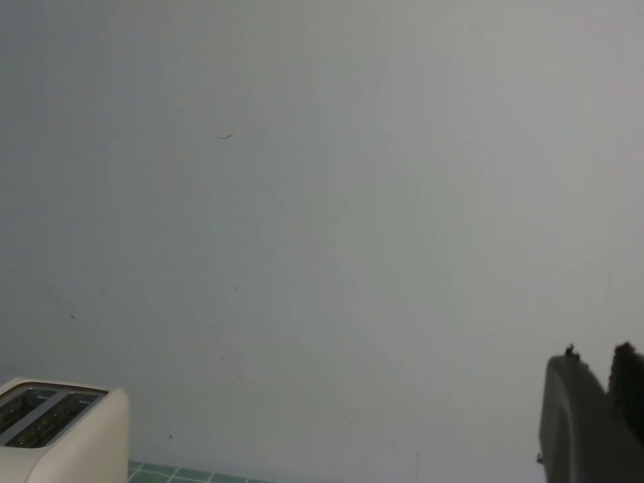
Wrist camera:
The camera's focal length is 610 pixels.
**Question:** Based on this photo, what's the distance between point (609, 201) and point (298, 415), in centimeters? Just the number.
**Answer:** 43.6

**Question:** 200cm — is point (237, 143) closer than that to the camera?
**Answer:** Yes

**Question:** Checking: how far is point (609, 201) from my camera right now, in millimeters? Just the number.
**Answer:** 621

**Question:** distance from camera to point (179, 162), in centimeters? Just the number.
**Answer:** 70.8

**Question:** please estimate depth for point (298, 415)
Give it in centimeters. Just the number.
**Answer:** 75.0

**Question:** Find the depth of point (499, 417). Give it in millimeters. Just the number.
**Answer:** 703

